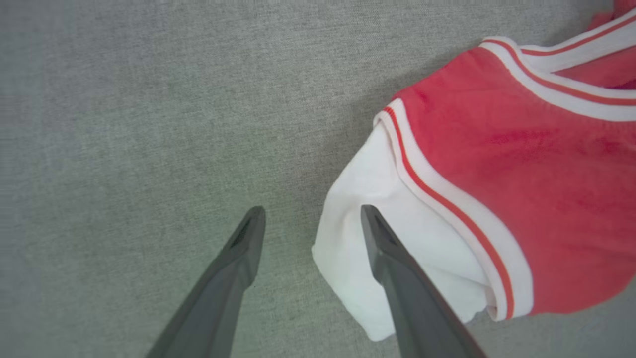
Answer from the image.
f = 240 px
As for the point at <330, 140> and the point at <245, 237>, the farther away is the point at <330, 140>.
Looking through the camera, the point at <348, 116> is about 13.5 centimetres away.
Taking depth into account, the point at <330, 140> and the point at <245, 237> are 7.2 centimetres apart.
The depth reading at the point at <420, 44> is 14.1 centimetres.
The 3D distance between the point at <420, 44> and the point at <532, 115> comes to 7.3 centimetres.
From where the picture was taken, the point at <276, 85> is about 13.3 centimetres away.
